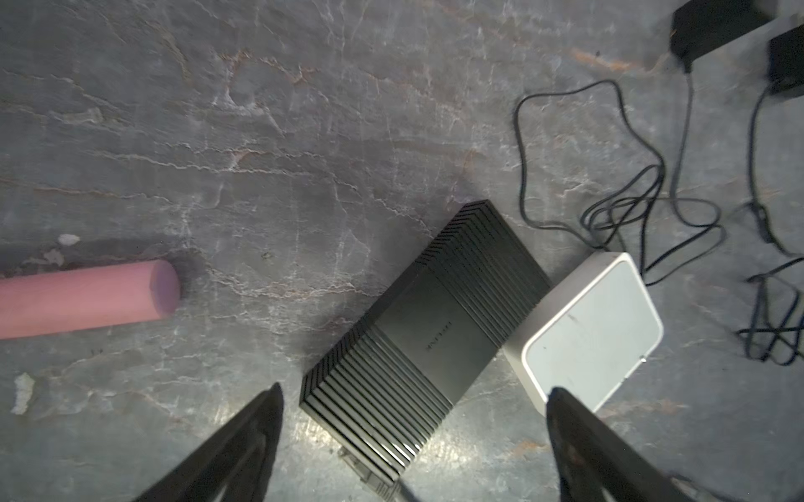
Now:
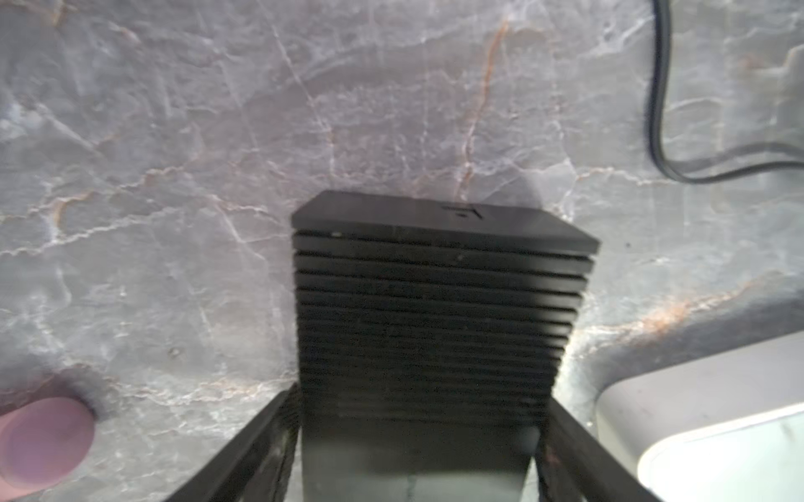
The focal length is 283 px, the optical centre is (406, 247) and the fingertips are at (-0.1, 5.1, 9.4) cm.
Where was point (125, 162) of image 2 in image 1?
[295, 144]
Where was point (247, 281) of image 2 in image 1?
[332, 222]
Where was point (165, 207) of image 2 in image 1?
[305, 171]
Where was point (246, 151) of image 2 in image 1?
[357, 159]
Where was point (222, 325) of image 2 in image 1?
[306, 244]
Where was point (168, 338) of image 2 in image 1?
[267, 245]
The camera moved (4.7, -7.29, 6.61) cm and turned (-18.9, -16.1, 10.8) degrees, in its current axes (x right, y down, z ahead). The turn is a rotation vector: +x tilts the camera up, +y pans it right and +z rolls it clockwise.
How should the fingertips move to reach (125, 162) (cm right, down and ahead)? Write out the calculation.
In image 1: (295, 144)
Lens distortion: small
Corrected for the turn = (295, 144) rotated by (18.9, 16.1, -10.8) degrees = (341, 54)
Disparity in x = 341 − 125 = 216 px
Pixels from centre = 341 − 406 = -65 px
Depth = (focal length × move right − pixels from centre × move ahead) / disparity = (283 × 4.7 − (-65) × 6.61) / 216 = (1330.1 − (-429.65)) / 216 = 1759.75 / 216 = 8.1 cm
Right of the camera = (x − centre x) × depth / focal length = (125 − 406) × 8.1 / 283 = -8.0 cm
Down from the camera = (y − centre y) × depth / focal length = (162 − 247) × 8.1 / 283 = -2.4 cm
Offset = (right, down, depth) − fingertips = (-8.0, -2.4, 8.1) − (-0.1, 5.1, 9.4) = (-7.9, -7.5, -1.3) cm
Would the fingertips close on that exact spot? no
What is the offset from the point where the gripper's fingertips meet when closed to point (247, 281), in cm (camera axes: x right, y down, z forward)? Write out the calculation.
In image 1: (332, 222)
Lens distortion: small
Corrected for the turn = (332, 222) rotated by (18.9, 16.1, -10.8) degrees = (398, 132)
Disparity in x = 398 − 247 = 151 px
Pixels from centre = 398 − 406 = -8 px
Depth = (focal length × move right − pixels from centre × move ahead) / disparity = (283 × 4.7 − (-8) × 6.61) / 151 = (1330.1 − (-52.88)) / 151 = 1382.98 / 151 = 9.2 cm
Right of the camera = (x − centre x) × depth / focal length = (247 − 406) × 9.2 / 283 = -5.2 cm
Down from the camera = (y − centre y) × depth / focal length = (281 − 247) × 9.2 / 283 = 1.1 cm
Offset = (right, down, depth) − fingertips = (-5.2, 1.1, 9.2) − (-0.1, 5.1, 9.4) = (-5.1, -4.0, -0.2) cm
Would the fingertips close on that exact spot? no
